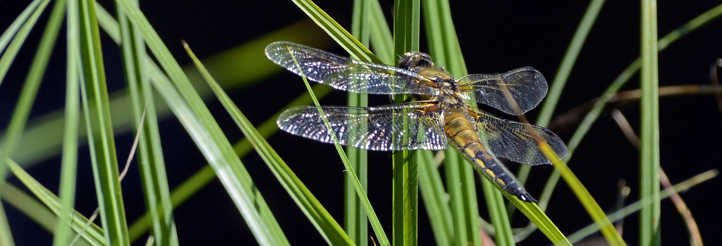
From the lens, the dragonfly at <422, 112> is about 5 in away.
